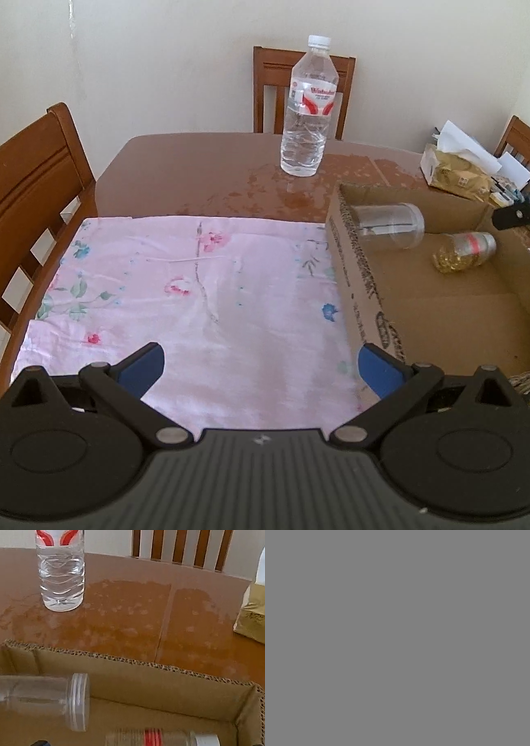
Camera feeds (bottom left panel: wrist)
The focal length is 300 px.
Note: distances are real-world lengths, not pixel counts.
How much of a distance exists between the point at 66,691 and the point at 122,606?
213 millimetres

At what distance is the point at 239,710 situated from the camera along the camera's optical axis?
0.27 metres

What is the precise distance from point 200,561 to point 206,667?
83.4 cm

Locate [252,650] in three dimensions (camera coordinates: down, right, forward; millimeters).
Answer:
(14, 161, 382)

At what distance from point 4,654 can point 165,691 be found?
0.16 metres

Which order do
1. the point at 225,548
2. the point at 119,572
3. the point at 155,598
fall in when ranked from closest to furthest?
the point at 155,598 → the point at 119,572 → the point at 225,548

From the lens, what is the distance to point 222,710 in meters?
0.28

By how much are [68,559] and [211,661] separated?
0.22m

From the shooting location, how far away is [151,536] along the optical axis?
1.10 meters

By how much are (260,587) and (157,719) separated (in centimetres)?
22.9

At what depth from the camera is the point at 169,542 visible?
1107mm

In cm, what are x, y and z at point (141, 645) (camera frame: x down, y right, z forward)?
(0.9, 1.2, 38.1)

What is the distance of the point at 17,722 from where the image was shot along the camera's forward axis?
0.28m

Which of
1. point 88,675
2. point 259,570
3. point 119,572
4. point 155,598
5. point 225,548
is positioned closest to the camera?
point 88,675

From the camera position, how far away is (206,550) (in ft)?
3.59

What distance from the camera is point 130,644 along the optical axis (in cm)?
38.2

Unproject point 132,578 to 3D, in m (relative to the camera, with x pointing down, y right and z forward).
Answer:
(-0.096, -0.001, 0.489)

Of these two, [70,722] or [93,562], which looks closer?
[70,722]

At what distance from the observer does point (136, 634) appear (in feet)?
1.29

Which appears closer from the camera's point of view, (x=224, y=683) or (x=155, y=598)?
(x=224, y=683)

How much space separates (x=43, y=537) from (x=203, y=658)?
0.25 meters

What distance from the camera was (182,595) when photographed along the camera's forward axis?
0.46 meters
